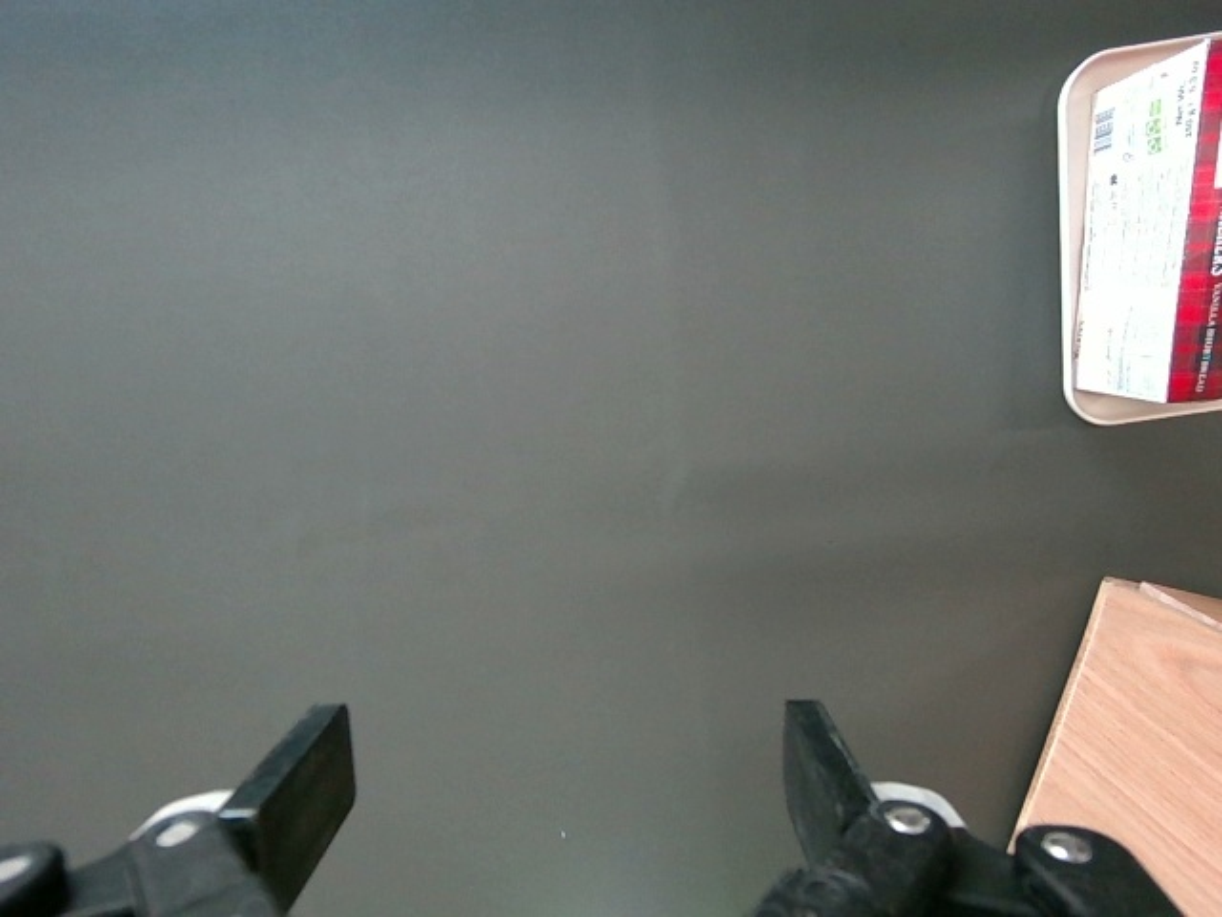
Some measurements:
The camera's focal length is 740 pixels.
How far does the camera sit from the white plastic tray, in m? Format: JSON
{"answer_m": 0.494}
